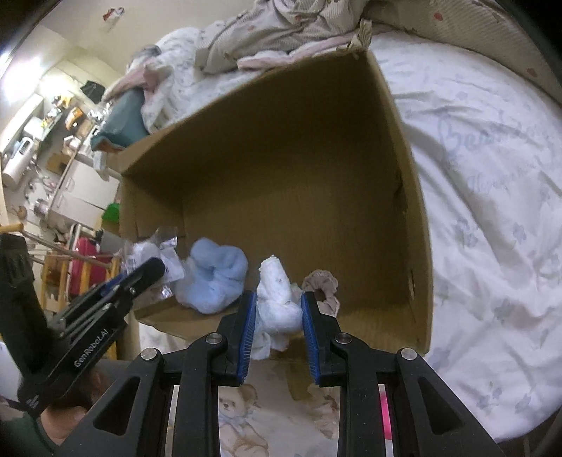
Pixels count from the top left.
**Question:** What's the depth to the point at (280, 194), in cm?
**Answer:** 22.7 centimeters

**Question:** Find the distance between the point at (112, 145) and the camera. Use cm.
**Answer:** 41.2 centimeters

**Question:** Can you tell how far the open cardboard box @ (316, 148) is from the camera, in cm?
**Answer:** 20.6 centimeters

